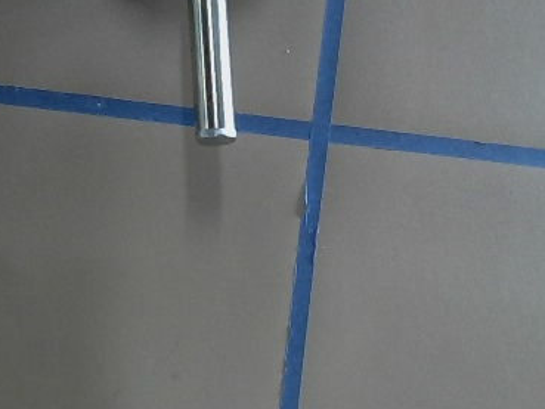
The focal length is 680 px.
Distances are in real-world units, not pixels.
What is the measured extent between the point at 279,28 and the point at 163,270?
142 mm

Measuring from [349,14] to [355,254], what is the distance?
129 mm

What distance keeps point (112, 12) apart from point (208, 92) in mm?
90

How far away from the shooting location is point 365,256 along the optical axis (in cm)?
36.9

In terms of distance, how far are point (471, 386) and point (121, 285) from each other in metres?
0.196

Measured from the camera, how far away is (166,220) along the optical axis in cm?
35.7

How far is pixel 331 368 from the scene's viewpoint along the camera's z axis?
36.5 centimetres

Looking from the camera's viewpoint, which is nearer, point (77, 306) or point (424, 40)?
point (77, 306)

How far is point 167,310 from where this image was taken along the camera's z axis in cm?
35.5

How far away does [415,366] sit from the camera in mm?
371

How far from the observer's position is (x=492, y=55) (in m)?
0.381

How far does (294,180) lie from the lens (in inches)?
14.40

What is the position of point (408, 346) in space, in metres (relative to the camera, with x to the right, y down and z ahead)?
(0.073, 0.076, 0.371)

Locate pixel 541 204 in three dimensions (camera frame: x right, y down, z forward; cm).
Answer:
(14.6, 0.0, 38.2)

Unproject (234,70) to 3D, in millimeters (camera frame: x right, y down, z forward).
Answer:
(-20, -71, 363)

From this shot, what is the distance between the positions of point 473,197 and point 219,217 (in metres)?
0.138

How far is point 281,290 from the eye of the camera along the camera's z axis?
1.191 ft

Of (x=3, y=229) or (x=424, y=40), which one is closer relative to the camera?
(x=3, y=229)

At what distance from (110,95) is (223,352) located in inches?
5.82

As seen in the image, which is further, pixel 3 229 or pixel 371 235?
pixel 371 235

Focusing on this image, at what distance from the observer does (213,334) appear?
0.358 metres
